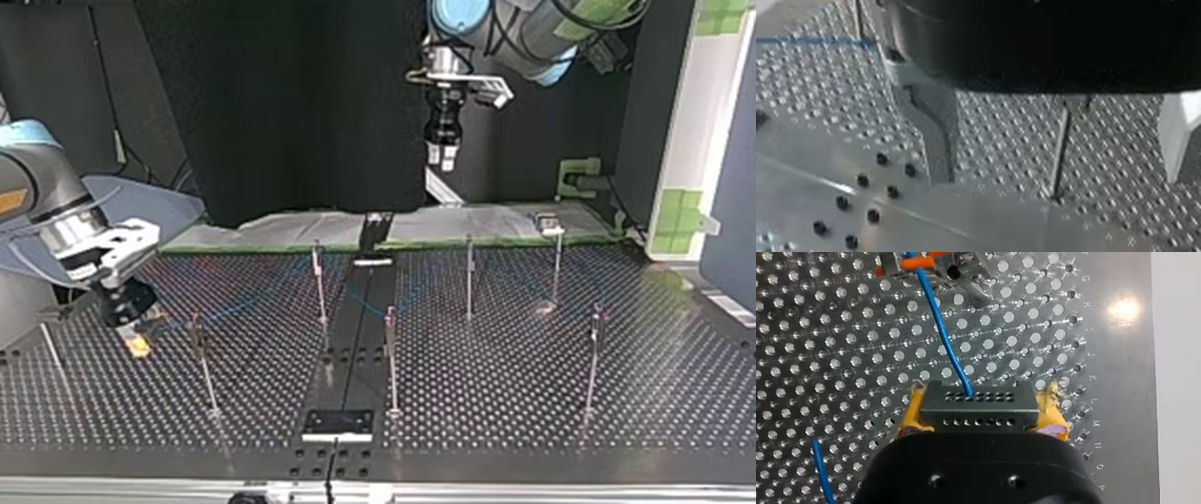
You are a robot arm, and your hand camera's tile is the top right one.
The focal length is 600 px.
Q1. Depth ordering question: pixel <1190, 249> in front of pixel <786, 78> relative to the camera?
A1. yes

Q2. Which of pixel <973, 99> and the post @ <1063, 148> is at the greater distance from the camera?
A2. pixel <973, 99>

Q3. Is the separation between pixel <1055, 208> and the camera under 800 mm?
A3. yes

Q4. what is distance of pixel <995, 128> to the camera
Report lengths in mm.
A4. 600 mm

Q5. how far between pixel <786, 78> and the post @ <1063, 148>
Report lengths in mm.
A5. 315 mm

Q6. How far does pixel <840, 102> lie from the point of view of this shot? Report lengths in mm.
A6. 621 mm

